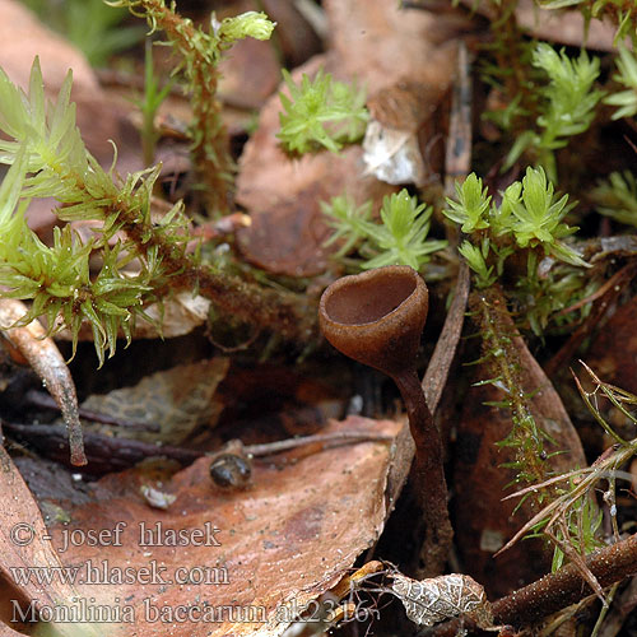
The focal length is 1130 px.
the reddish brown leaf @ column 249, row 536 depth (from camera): 76 mm
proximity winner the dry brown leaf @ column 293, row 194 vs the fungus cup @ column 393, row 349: The fungus cup
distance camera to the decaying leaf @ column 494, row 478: 78 mm
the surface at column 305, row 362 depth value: 90 mm
